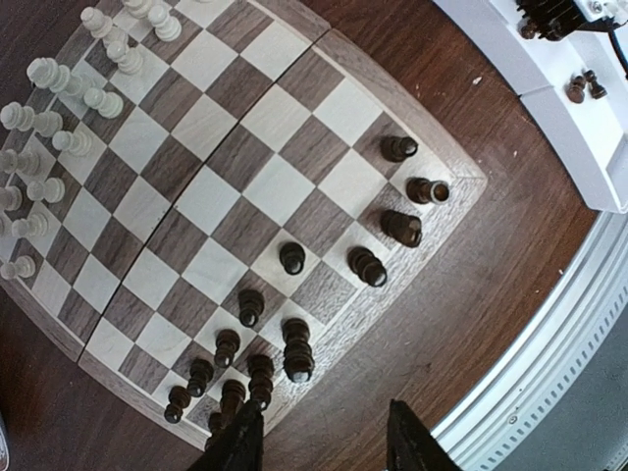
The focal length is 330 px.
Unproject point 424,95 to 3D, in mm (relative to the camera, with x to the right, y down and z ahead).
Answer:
(71, -105, 209)

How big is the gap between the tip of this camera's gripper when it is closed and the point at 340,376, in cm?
15.3

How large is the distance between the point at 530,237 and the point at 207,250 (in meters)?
0.246

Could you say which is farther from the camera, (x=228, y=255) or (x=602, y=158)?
(x=602, y=158)

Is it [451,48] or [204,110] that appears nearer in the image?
[204,110]

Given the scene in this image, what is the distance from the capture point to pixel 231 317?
0.637 feet

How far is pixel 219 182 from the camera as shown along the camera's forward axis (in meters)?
0.179

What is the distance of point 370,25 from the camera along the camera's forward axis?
195 mm

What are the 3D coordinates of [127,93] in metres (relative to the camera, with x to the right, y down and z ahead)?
(-0.119, -0.092, 0.162)

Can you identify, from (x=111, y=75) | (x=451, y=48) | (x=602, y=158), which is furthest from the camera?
(x=602, y=158)

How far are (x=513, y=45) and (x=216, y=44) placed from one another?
0.198 meters

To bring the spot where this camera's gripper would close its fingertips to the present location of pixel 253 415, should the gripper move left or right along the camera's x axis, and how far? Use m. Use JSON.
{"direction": "left", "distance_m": 0.021}

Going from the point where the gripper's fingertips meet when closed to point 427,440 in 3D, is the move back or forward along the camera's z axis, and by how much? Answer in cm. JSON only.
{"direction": "back", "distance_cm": 2.5}

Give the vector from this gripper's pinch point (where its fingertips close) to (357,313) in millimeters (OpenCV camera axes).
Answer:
(21, -10, 111)

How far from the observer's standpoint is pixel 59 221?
16.9cm

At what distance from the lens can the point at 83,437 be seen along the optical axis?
22.4 cm

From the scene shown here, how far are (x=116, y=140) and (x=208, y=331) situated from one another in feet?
0.431

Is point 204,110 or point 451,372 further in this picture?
point 451,372

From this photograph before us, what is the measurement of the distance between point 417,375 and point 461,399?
0.199 ft

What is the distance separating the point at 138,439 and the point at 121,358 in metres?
0.107

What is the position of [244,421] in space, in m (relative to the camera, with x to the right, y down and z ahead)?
(-0.021, 0.047, 0.078)

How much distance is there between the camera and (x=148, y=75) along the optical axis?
0.532 feet

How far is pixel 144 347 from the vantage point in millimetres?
191

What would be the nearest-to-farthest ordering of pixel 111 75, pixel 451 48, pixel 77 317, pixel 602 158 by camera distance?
pixel 111 75 → pixel 77 317 → pixel 451 48 → pixel 602 158

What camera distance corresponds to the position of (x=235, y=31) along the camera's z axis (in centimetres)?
16.4

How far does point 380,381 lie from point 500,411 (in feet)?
0.475

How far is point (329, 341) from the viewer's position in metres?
0.205
